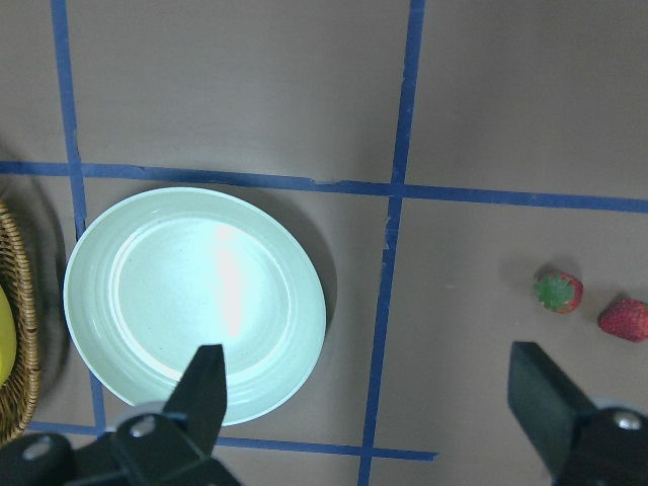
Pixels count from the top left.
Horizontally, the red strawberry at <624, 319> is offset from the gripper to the right.
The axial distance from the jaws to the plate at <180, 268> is 20.1 centimeters.
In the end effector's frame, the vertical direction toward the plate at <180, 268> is down.
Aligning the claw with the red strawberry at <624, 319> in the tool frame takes 20.1 centimeters to the right and 5.8 centimeters down.
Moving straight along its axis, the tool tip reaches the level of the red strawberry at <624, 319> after 18.8 centimeters.
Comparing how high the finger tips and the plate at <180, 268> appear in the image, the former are lower.
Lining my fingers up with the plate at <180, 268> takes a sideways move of 13.2 centimeters to the left.
